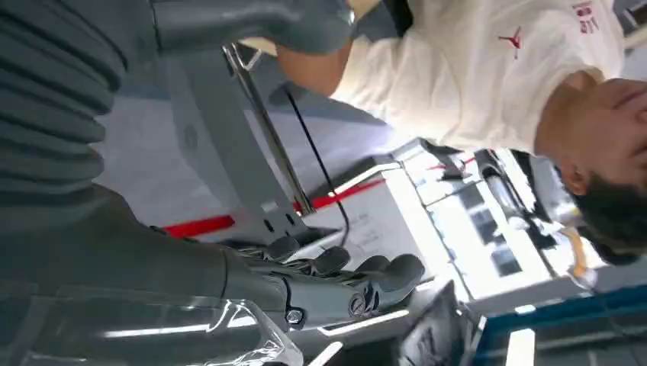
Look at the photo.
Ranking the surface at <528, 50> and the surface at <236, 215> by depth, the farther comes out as the surface at <236, 215>.
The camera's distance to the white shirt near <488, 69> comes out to fifty-five centimetres.
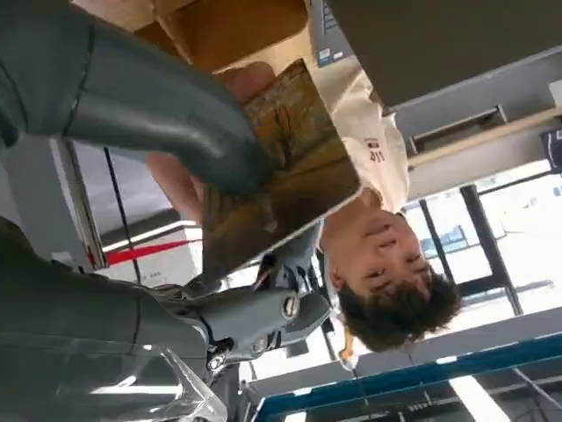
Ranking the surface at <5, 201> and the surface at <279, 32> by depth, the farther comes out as the surface at <5, 201>.
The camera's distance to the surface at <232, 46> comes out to twenty-nine centimetres.
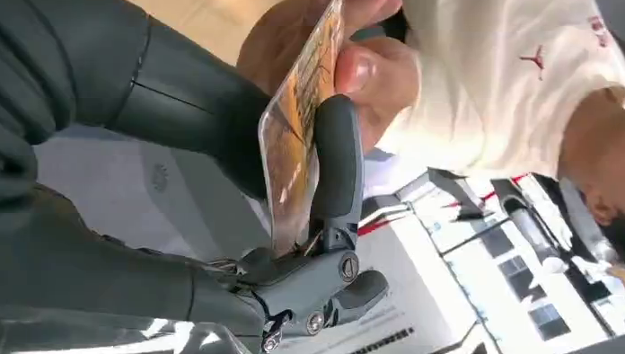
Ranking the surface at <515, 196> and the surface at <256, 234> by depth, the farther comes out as the surface at <515, 196>.
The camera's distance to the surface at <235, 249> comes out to one hundred six centimetres.
